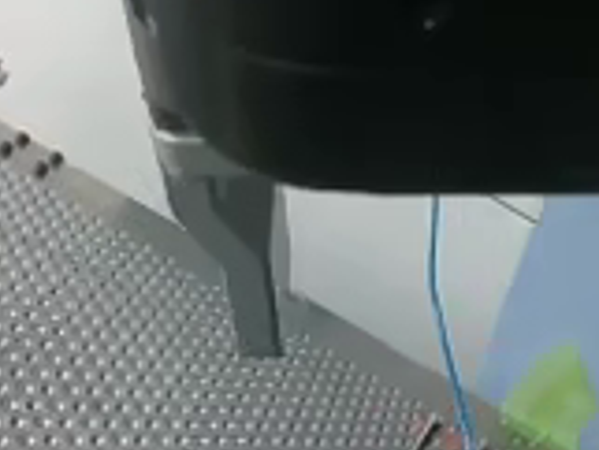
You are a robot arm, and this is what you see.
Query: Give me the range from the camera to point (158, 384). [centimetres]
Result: About 72.1 centimeters from the camera.
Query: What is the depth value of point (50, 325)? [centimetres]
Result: The camera is 72.3 centimeters from point (50, 325).
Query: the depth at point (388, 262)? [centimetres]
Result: Estimated at 133.3 centimeters.
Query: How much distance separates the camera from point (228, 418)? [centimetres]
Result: Approximately 72.6 centimeters.
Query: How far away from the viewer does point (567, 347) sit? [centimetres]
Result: It's 92.4 centimeters away.
